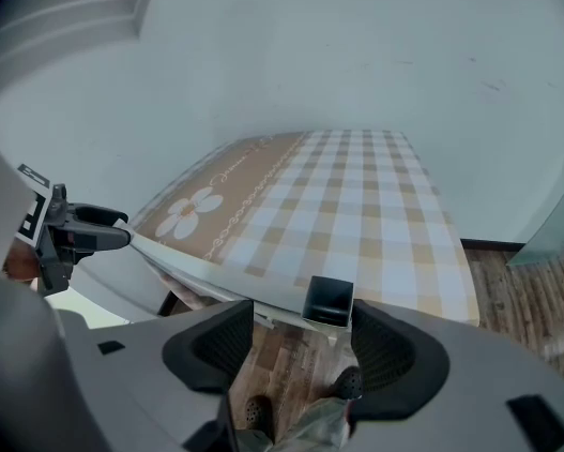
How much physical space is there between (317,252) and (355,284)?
0.064 meters

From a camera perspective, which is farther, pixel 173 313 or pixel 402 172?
pixel 173 313

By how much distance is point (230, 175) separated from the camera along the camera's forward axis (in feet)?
1.435

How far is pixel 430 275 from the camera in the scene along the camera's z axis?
0.140 meters

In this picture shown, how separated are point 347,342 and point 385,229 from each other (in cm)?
76.0

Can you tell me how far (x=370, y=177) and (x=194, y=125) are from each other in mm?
970

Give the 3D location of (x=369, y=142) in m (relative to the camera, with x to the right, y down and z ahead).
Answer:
(0.257, -0.250, 0.406)

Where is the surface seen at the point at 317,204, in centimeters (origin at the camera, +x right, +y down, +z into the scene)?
(6.0, -3.8, 27.2)

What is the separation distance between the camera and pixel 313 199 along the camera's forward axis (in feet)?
0.928

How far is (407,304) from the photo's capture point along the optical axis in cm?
13.2

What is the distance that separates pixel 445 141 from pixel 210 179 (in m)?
0.883

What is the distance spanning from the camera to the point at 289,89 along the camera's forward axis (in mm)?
525

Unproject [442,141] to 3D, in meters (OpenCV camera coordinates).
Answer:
(0.633, -0.341, 0.417)

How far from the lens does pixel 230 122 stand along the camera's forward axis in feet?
2.338

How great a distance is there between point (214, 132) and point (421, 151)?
100.0 centimetres

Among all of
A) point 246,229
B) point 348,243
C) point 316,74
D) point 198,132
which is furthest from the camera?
point 198,132

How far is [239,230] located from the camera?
273 mm

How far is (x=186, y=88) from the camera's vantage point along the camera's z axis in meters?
0.637

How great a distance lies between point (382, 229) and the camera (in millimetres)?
203

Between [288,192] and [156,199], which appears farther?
[156,199]

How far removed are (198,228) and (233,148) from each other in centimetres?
45.3

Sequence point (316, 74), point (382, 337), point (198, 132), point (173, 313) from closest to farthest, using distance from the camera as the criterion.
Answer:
point (382, 337) < point (316, 74) < point (198, 132) < point (173, 313)

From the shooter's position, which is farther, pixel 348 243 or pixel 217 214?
pixel 217 214
